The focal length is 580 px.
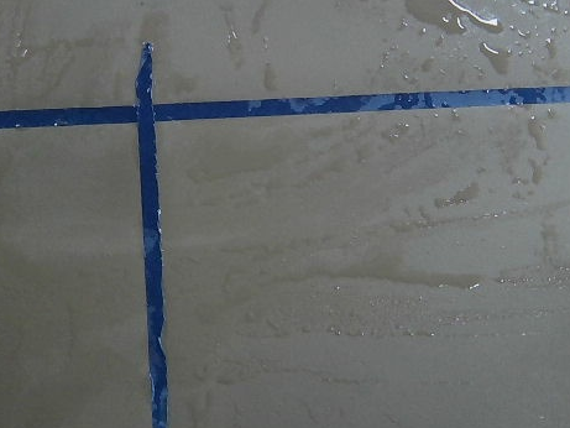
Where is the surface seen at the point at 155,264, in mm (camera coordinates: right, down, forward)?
(-75, 29, 340)

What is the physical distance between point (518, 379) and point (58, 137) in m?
0.309

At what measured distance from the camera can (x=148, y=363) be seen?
0.339m

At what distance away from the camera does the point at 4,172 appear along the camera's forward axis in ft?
1.106

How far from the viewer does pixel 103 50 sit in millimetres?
340

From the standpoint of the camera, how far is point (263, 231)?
1.122 feet

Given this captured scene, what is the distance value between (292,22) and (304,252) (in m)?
0.138

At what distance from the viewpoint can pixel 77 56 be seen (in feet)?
1.113

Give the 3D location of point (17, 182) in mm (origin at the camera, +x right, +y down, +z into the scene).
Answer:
(-153, -18, 337)

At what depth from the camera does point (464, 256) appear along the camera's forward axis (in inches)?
13.63

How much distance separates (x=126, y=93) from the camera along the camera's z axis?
0.340 meters

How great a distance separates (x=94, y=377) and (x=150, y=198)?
0.108 meters

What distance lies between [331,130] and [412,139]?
49 millimetres

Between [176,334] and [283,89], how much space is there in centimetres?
15.7

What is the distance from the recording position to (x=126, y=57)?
0.340 metres

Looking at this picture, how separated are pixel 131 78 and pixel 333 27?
12.4 centimetres

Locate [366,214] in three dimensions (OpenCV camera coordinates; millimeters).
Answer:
(49, 0, 344)

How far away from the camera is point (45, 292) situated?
1.106 ft
